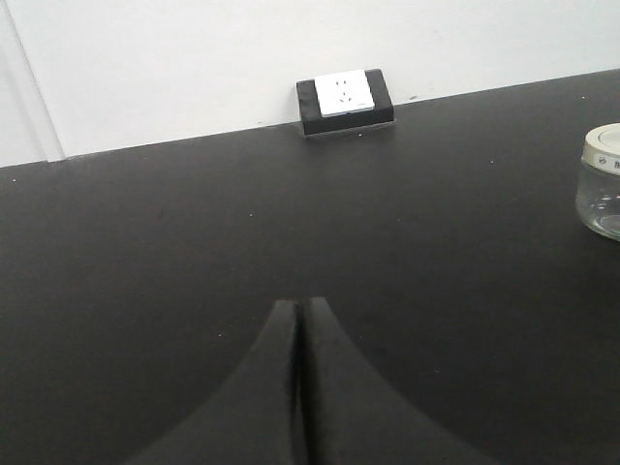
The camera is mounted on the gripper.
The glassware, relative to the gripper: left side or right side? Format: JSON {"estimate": "right"}
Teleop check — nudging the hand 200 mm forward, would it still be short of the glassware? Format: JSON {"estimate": true}
